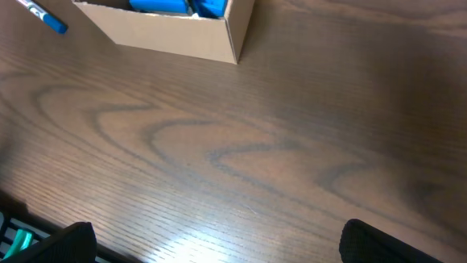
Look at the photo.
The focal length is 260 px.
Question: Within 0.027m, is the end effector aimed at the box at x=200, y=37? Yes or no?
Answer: no

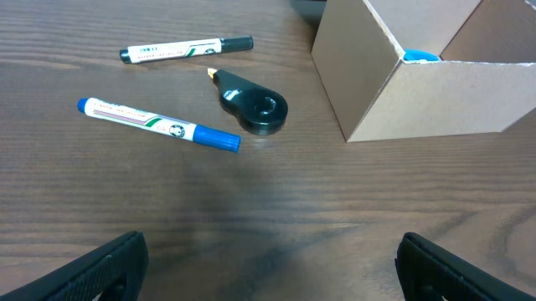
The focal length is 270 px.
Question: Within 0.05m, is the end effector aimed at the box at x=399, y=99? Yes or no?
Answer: no

